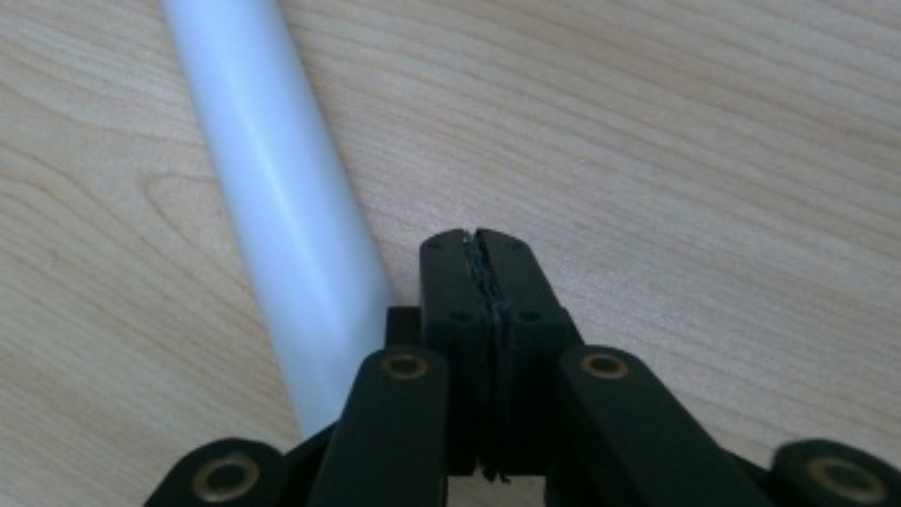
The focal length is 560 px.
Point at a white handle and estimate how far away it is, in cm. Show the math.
Position in the image: (271, 181)
Edge pixels: (221, 186), (334, 148)
Apparent span = √((334 − 221)² + (186 − 148)²) = 119 px
True span ≈ 2.6 cm
Distance = focal length × true span / apparent span = 560 × 2.6 / 119 = 12.2 cm
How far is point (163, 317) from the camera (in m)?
0.125
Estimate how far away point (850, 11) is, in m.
0.132
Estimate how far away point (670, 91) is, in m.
0.131
